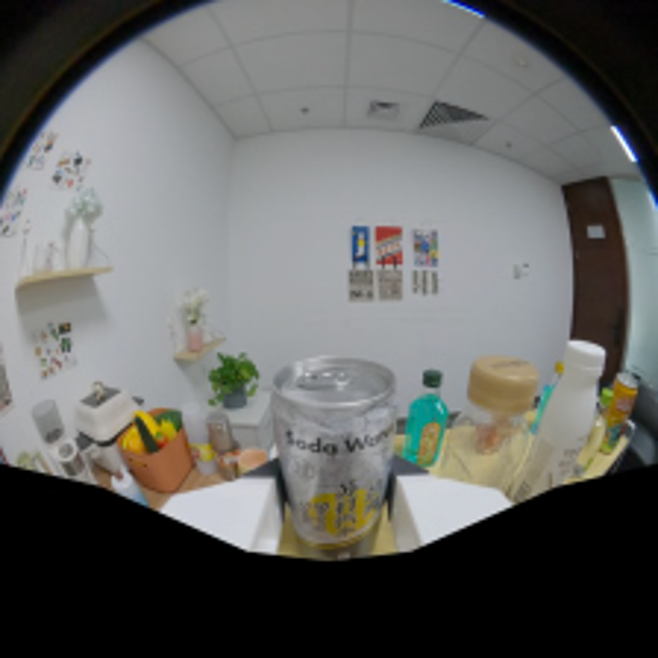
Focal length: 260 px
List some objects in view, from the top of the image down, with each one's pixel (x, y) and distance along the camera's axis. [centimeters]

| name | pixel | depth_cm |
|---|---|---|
| pink flower vase | [195, 333] | 120.7 |
| green potted plant | [236, 377] | 126.3 |
| yellow banana | [145, 418] | 50.3 |
| green glass bottle | [427, 421] | 20.9 |
| glass jar | [489, 445] | 10.0 |
| orange basket | [163, 471] | 45.6 |

